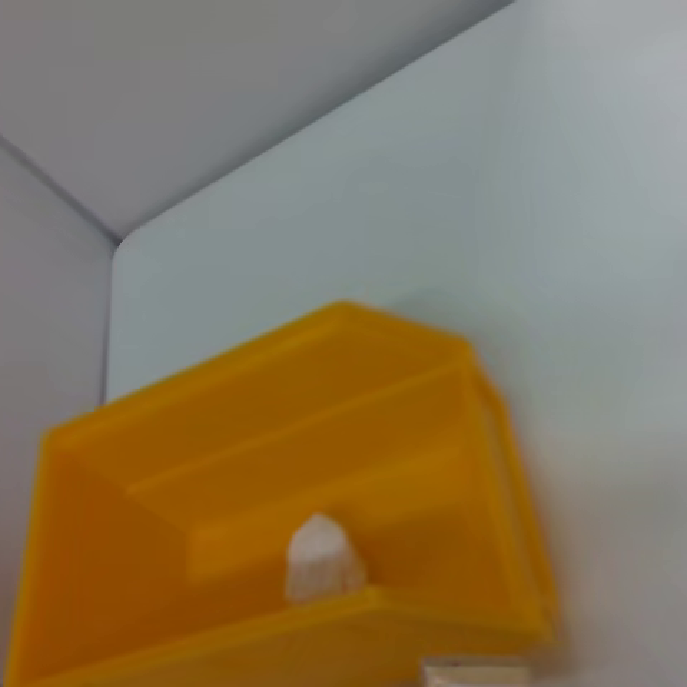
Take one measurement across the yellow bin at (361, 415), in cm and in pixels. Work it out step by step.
True size ≈ 22.8 cm
Opposite edges: (36, 495), (527, 495)
Apparent size = 527 - 36 = 491 px
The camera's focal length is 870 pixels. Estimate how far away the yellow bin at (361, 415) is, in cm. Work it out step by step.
Depth = focal length · true size / apparent size = 870 · 22.8 / 491 = 40.4 cm
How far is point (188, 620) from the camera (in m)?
0.478
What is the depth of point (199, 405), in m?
0.414
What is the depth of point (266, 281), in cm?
60.0
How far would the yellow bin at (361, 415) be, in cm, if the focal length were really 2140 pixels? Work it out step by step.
Depth = focal length · true size / apparent size = 2140 · 22.8 / 491 = 99.4 cm
